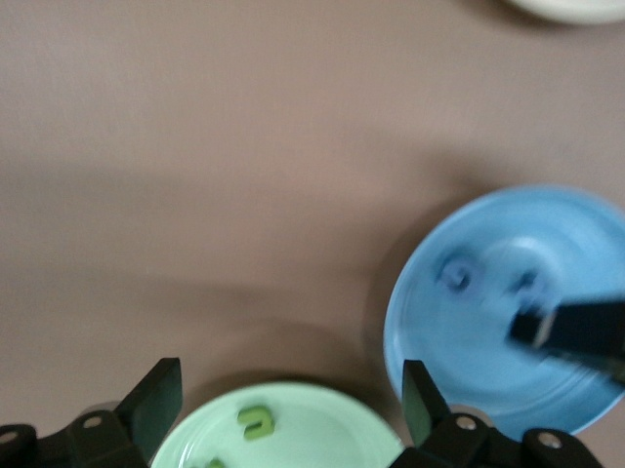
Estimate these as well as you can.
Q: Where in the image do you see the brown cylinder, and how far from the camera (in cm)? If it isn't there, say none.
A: none
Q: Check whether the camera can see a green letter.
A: yes
